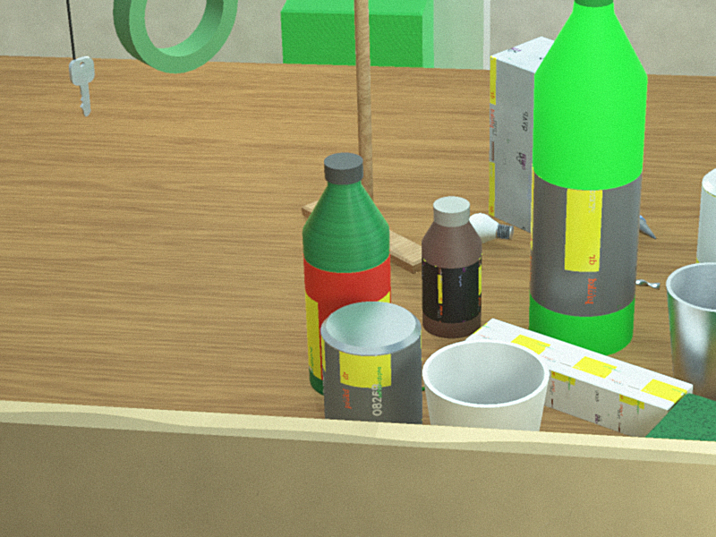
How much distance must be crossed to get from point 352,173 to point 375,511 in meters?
0.46

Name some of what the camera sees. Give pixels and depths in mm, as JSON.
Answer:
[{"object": "key", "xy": [82, 80], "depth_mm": 1342}, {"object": "can", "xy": [372, 364], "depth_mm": 1246}]

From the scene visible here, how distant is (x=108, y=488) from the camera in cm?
91.4

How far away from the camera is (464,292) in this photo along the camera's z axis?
1.44m

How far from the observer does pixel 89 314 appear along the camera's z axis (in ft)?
4.97

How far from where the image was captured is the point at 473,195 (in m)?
1.70

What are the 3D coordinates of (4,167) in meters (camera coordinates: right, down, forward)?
(-0.364, -0.104, 1.785)

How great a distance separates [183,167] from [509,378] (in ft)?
2.03

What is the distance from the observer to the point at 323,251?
1.32 m

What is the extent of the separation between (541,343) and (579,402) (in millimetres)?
64

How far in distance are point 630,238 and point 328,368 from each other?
288 mm

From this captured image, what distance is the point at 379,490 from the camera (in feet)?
2.92

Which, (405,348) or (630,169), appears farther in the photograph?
(630,169)

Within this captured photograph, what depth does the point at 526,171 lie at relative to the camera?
159.8 cm

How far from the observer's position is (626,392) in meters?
1.32

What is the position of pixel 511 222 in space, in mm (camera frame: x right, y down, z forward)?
(145, -44, 1639)

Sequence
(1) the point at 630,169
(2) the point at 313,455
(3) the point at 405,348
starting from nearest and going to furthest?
1. (2) the point at 313,455
2. (3) the point at 405,348
3. (1) the point at 630,169

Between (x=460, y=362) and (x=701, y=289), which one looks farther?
(x=701, y=289)
